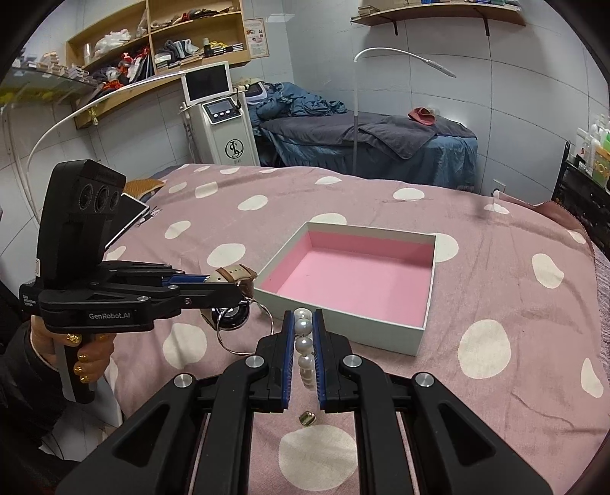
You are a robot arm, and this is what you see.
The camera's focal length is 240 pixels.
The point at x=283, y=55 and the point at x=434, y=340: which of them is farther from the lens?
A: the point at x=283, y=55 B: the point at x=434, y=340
A
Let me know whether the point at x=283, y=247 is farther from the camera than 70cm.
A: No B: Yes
A
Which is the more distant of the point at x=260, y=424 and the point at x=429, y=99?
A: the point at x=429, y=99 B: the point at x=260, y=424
A
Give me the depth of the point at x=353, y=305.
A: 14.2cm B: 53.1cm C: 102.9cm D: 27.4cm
D
